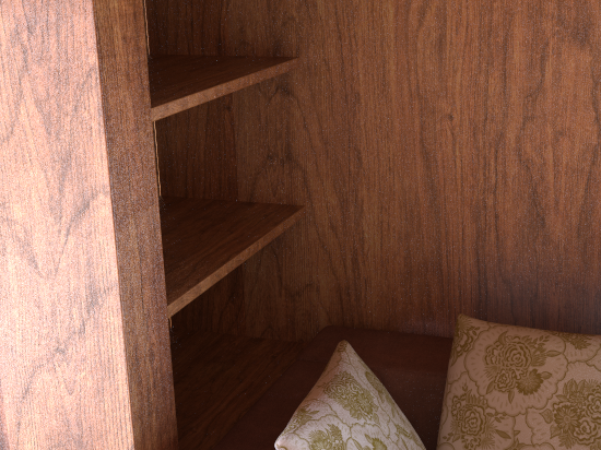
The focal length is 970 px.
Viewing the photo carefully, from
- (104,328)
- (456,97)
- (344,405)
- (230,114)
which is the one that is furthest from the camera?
(230,114)

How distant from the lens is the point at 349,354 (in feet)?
6.64

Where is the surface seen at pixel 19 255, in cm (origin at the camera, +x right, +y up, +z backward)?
(-50, -5, -177)

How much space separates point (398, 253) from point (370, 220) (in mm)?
109

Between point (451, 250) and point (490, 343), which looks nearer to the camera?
point (490, 343)

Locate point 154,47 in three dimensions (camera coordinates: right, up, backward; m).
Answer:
(-0.37, 0.46, -2.50)

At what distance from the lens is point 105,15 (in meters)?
1.59

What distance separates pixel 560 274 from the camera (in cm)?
227

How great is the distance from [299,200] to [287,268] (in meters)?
0.19

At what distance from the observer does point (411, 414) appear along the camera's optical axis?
7.31 ft

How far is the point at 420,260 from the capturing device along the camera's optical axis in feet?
7.85

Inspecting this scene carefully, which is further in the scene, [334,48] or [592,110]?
[334,48]

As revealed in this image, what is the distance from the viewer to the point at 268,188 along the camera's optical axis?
250cm

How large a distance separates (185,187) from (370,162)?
20.8 inches

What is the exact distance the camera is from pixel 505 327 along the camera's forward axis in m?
2.11

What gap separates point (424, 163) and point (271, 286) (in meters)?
0.55

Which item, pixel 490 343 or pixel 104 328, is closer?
pixel 104 328

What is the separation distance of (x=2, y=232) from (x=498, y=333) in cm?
104

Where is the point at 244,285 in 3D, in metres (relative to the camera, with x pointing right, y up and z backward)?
(-0.15, -0.16, -2.61)

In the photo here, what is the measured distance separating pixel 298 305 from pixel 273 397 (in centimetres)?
44

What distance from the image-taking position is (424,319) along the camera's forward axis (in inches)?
96.0

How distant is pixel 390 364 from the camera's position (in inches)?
89.7

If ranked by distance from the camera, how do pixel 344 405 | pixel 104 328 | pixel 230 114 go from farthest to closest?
pixel 230 114
pixel 344 405
pixel 104 328
